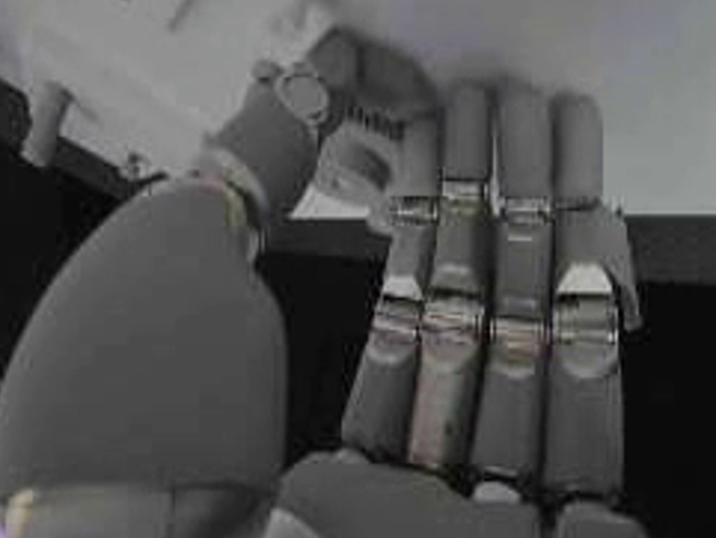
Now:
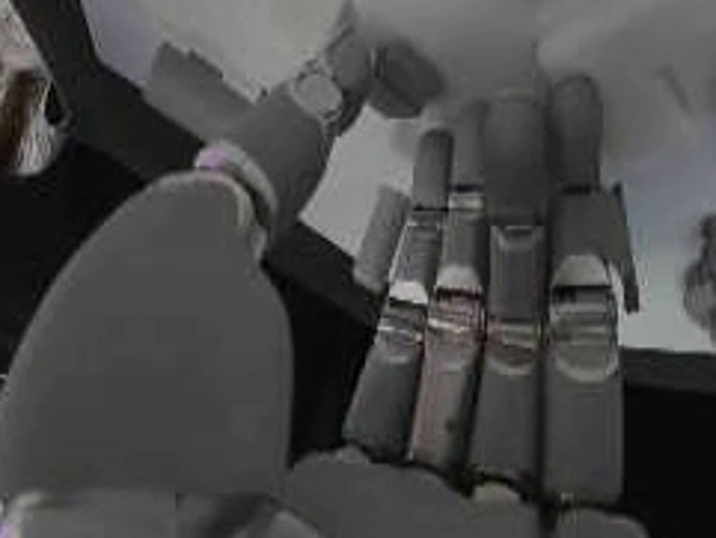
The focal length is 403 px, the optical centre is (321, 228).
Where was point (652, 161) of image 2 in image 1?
[155, 19]
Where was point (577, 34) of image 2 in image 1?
out of view
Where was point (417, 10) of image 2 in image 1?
out of view
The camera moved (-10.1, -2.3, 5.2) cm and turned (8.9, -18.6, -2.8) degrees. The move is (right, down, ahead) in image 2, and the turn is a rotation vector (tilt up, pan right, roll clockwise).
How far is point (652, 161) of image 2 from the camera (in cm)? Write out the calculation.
Same point in image 1: (155, 19)
Lens distortion: too large to triangulate
Depth ≈ 8.8 cm
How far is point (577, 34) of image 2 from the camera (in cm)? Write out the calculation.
Same point in image 1: out of view, so can't triangulate
Depth ≈ 7.5 cm
